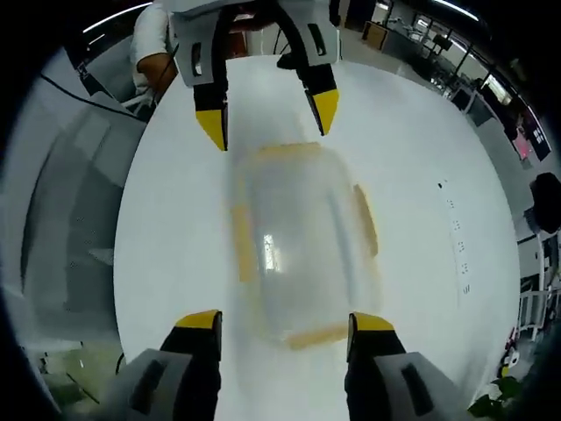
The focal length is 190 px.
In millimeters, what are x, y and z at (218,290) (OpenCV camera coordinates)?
(-74, 77, 199)

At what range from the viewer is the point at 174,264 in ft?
0.673

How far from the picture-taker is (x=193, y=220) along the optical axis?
0.223 metres

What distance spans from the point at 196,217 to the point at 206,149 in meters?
0.116

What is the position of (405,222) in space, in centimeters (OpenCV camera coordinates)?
(18.4, -0.4, 23.2)

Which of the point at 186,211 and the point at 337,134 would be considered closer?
the point at 186,211

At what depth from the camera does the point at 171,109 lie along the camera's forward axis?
0.298 meters

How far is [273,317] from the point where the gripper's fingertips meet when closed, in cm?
8.4

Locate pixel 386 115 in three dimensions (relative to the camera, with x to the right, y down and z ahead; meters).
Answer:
(0.230, -0.243, 0.307)

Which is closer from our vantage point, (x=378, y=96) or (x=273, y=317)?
(x=273, y=317)

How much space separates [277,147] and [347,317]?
0.252 meters

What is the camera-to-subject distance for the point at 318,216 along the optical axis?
230 millimetres

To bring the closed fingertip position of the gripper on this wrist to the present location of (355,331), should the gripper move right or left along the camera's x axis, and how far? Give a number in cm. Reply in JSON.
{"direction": "right", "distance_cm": 2.7}

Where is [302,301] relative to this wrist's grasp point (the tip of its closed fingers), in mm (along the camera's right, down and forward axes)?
(13, 32, 71)

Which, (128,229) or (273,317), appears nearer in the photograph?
(273,317)

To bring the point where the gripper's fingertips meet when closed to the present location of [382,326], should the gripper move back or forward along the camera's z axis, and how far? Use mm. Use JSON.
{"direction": "back", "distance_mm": 50}

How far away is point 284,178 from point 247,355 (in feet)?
0.761

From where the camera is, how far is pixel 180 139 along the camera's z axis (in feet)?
0.876

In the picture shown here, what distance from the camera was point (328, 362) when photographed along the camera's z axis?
0.572ft

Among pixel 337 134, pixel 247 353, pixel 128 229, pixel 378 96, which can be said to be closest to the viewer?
pixel 247 353

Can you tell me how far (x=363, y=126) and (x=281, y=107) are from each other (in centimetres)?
15.6

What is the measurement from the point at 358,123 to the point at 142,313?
477 mm

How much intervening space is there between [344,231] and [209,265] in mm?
171

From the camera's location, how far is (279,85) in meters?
0.319

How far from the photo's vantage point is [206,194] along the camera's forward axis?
0.771ft

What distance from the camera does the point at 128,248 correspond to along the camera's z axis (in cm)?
20.6

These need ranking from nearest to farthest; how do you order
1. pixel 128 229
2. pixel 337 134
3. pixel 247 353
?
pixel 247 353 → pixel 128 229 → pixel 337 134
